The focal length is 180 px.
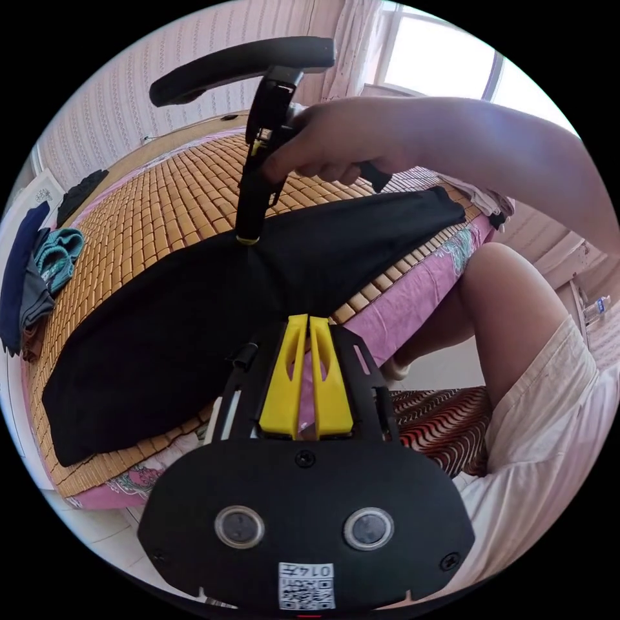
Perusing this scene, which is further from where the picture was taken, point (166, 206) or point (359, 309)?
point (166, 206)

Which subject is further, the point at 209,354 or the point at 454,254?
the point at 454,254

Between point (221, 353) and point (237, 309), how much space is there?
0.07 m

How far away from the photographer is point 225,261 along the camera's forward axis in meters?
0.27

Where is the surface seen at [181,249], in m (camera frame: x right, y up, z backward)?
(-0.239, 0.122, -0.266)

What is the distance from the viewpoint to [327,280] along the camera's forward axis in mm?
282

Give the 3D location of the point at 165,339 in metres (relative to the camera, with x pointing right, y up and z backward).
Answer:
(-0.211, -0.032, -0.209)

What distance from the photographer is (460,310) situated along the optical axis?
47.9cm

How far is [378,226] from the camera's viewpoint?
1.158ft

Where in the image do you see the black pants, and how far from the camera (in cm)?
[161, 336], 20.9 cm

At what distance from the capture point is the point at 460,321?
1.630 feet

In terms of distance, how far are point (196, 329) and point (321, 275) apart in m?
0.20

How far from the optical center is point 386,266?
1.029 feet

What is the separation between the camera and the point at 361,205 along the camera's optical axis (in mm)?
375

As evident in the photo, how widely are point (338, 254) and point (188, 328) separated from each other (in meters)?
0.27

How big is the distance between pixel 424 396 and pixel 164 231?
0.93 m

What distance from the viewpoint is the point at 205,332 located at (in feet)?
0.74

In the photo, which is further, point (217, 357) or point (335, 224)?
point (335, 224)
